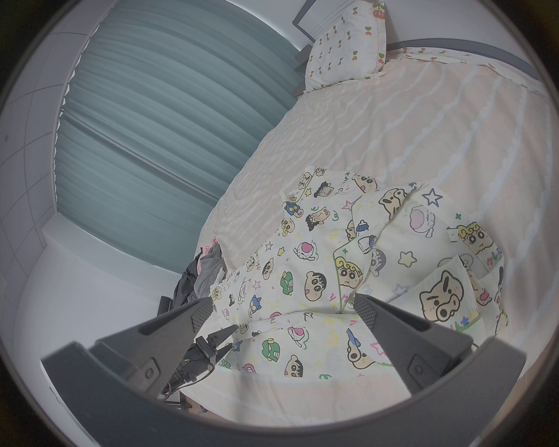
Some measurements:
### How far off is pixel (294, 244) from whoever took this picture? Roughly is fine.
32 centimeters.

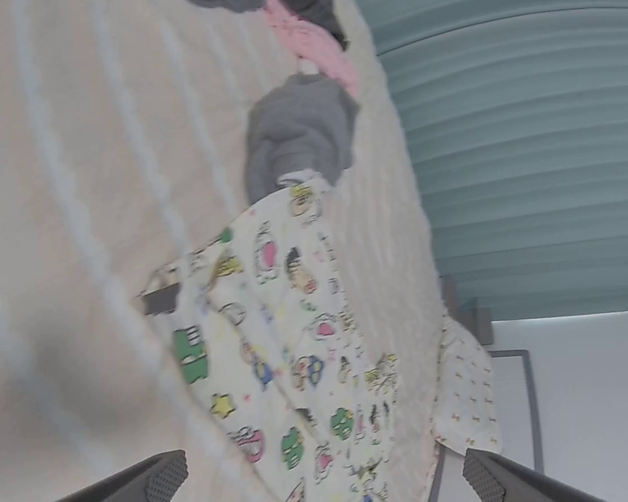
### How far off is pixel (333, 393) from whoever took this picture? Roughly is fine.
39 centimeters.

